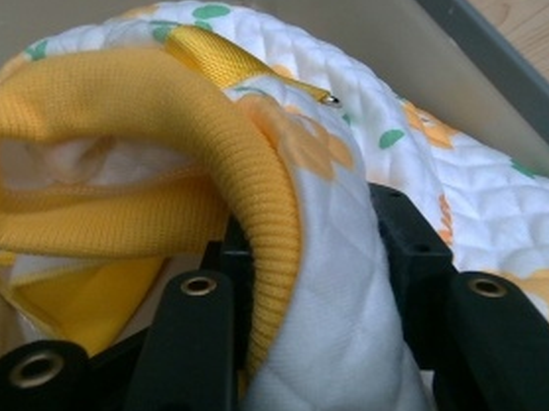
If you stretched a string from the spot at x=126, y=117 straight to the spot at x=400, y=345, how long would it be, in mm?
approx. 71 mm
Between the spot at x=402, y=345 and the spot at x=359, y=105, which is further from where the shot was taken?
the spot at x=359, y=105
From where this photo was taken, how far away is the spot at x=433, y=254, in mm?
approx. 77 mm
For this image, determine the depth of the spot at x=400, y=345. (Unit: mm)
approx. 72 mm
Straight-line distance, the spot at x=433, y=254 to the spot at x=73, y=101, in mm?
approx. 79 mm
What depth does the camera see the spot at x=73, y=101 at, in mm?
approx. 91 mm
Could you estimate how far the spot at x=243, y=140 is from the camera, in mm?
approx. 84 mm
How much distance lies between the spot at x=243, y=140 and the spot at x=402, y=345, point to point, in mm?
approx. 47 mm
